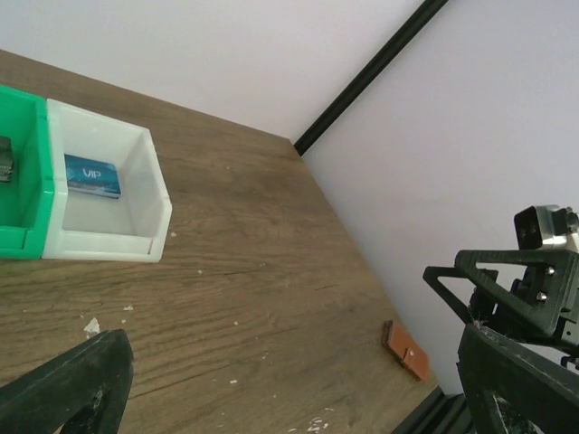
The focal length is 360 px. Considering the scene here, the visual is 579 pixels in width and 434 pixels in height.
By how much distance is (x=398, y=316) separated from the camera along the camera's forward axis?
2.546 feet

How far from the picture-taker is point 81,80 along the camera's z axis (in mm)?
583

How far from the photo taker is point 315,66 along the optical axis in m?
0.832

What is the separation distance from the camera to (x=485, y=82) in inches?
29.35

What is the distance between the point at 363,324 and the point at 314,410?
9.20 inches

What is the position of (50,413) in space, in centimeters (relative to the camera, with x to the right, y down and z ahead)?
(-4.5, 3.6, 6.5)

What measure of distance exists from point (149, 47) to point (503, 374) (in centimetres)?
70.5

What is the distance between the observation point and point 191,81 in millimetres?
712

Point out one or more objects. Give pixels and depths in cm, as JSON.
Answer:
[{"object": "card holder", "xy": [403, 350], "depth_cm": 68.4}]

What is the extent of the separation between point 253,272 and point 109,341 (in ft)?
1.572

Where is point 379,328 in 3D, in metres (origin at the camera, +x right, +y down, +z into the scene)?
(0.170, 0.214, 0.697)

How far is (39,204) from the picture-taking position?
12.64 inches

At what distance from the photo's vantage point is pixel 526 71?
0.697 m

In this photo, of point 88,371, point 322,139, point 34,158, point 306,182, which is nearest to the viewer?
point 88,371

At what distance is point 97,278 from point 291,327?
11.04 inches

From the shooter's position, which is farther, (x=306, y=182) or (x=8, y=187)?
(x=306, y=182)

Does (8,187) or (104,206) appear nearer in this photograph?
(8,187)

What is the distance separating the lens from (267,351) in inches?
18.88
